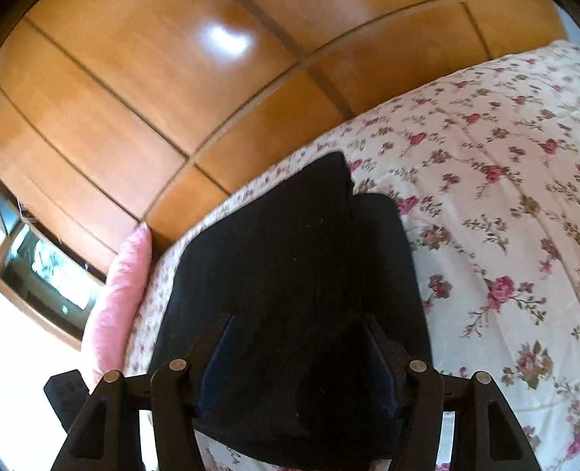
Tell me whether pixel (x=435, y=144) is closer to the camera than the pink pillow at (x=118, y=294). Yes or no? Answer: Yes.
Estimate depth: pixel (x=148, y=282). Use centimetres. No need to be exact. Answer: ~79 cm.
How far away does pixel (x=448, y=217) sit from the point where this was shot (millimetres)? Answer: ~169 mm.
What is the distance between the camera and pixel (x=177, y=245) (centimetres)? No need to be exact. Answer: ~77 cm.
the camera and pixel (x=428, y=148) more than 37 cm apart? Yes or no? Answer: No.
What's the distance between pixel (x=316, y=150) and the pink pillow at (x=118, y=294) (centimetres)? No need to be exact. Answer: ~73 cm.
